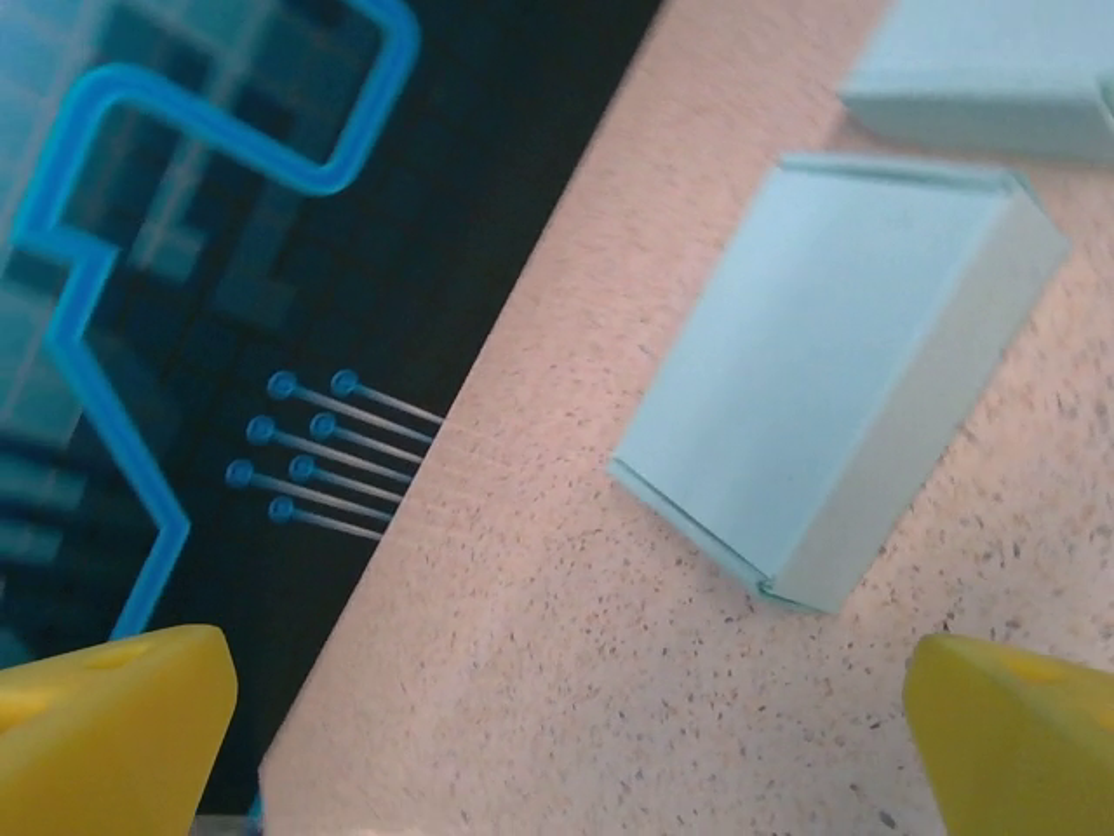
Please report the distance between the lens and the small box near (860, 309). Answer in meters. 0.228 m
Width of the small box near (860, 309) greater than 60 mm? yes
